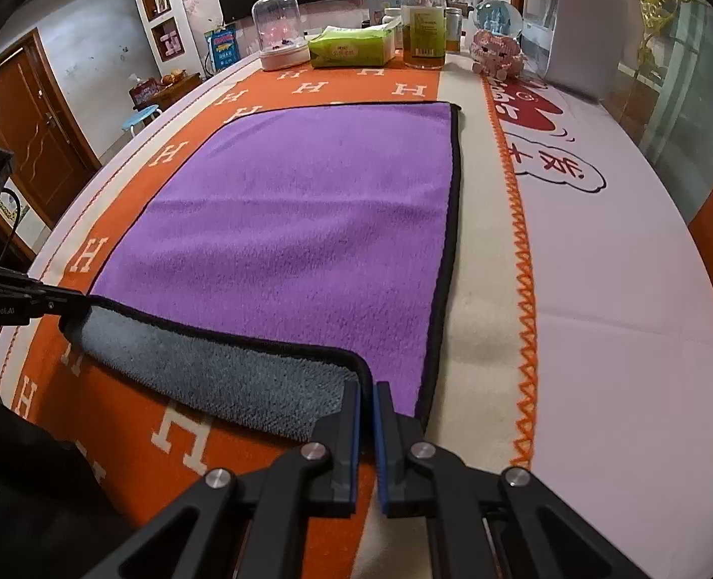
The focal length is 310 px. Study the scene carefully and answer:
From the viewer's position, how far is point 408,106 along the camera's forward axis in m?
0.299

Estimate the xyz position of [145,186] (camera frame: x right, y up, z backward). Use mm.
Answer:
(-256, 130, -294)

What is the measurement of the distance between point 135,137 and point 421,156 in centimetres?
54.7

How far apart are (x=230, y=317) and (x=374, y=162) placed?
0.547ft

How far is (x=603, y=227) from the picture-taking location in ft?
0.645

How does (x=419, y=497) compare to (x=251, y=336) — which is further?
(x=251, y=336)

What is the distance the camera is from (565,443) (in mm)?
117

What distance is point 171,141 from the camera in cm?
35.7

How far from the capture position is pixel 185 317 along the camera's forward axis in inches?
6.87

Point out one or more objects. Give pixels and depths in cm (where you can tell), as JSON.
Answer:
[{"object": "pink pig toy", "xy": [497, 50]}, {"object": "green tissue pack", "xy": [351, 47], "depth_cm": 40.3}, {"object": "bottle", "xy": [423, 20]}, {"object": "wooden door", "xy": [27, 125]}, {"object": "domed jar", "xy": [281, 35]}, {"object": "white appliance", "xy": [580, 25]}]

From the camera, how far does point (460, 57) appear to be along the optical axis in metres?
0.472

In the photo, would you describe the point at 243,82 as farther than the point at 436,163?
Yes

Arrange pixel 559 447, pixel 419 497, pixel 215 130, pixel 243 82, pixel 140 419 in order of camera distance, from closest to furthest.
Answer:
pixel 419 497 < pixel 559 447 < pixel 140 419 < pixel 215 130 < pixel 243 82

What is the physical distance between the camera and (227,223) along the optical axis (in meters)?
0.220

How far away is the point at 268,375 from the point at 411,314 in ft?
0.263

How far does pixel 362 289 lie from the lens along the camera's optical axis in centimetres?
17.3

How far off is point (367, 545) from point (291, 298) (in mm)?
138

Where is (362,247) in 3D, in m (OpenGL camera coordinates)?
(0.004, 0.026, -0.191)
